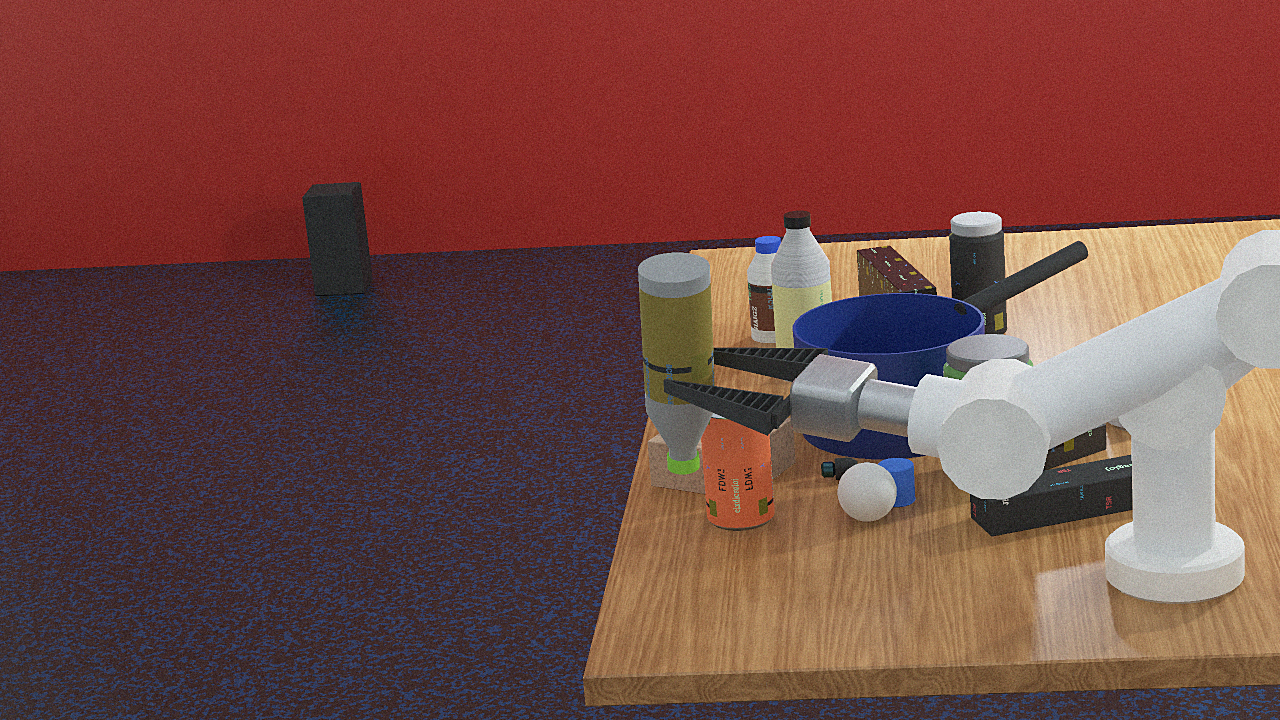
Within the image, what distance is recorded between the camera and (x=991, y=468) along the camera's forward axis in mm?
2068

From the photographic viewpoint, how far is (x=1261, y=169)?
5265 mm

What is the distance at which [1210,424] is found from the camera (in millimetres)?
2077

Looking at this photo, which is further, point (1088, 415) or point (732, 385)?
point (732, 385)

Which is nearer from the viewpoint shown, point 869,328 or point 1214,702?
point 869,328

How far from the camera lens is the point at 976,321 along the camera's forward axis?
2.579 m

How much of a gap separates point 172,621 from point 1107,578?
1.951 metres

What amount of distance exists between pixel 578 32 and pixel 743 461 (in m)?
3.125

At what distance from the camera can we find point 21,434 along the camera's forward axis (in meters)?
4.620

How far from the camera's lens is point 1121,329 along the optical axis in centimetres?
208.0

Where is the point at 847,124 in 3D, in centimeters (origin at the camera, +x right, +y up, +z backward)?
(45.3, 51.4, -534.1)

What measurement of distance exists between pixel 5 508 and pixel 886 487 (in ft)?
7.724

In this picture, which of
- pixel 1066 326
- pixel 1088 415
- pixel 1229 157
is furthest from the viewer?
pixel 1229 157

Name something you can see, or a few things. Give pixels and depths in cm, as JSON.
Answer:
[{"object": "ball", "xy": [867, 492], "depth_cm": 232.7}, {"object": "bottle", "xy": [676, 349], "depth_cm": 219.3}]

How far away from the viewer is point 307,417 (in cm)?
457.8

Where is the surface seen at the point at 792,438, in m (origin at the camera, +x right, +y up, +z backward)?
(0.156, -0.080, -2.506)

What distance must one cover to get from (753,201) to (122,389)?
1467 mm

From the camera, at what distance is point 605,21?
5.329m
